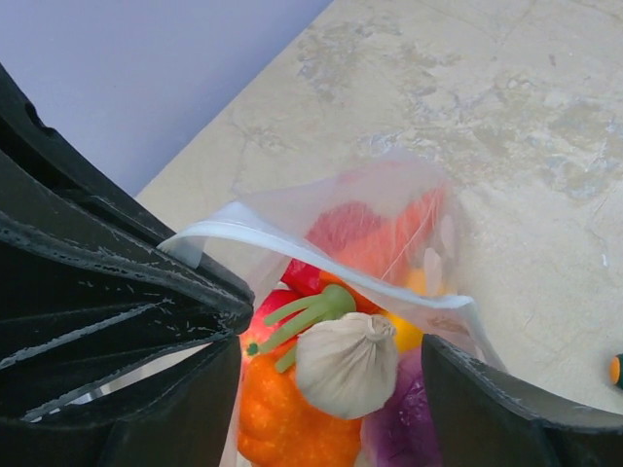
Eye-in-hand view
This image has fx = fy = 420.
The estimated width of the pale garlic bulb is 4.3cm.
